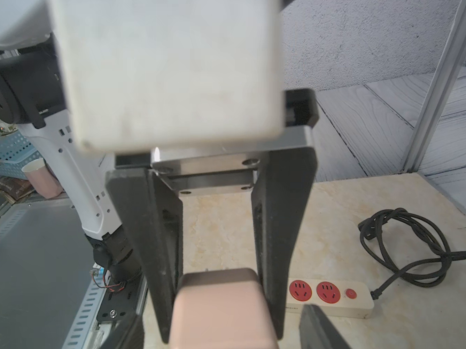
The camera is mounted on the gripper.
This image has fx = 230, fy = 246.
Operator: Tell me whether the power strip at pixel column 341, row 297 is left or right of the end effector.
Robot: To reach the power strip at pixel column 341, row 297, the hand has to go right.
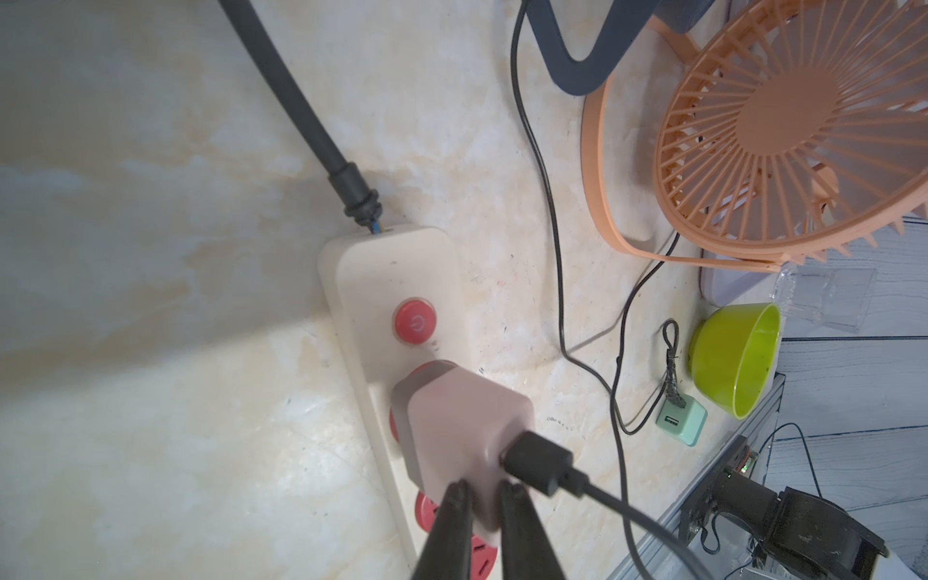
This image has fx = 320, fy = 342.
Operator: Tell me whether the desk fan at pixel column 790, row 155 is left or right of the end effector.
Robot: To reach the desk fan at pixel column 790, row 155, the hand has to go right.
